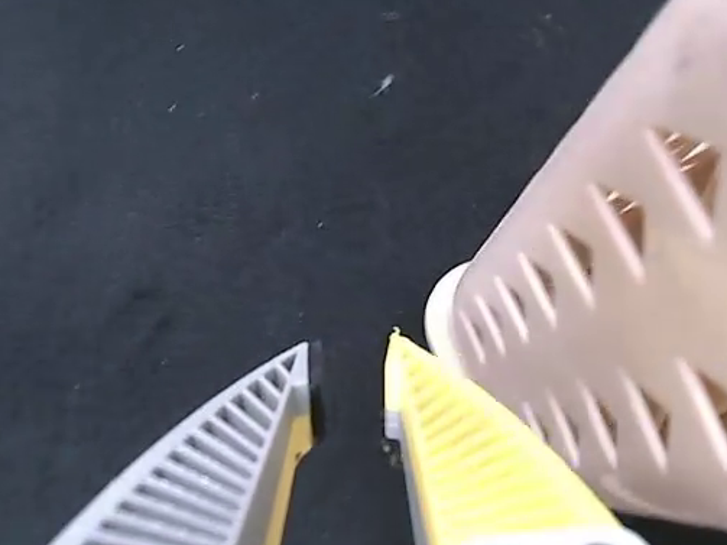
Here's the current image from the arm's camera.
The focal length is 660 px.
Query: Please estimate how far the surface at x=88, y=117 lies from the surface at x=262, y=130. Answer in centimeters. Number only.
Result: 5.3
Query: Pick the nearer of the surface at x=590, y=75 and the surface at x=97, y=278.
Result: surface at x=97, y=278
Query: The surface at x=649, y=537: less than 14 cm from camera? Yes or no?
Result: No
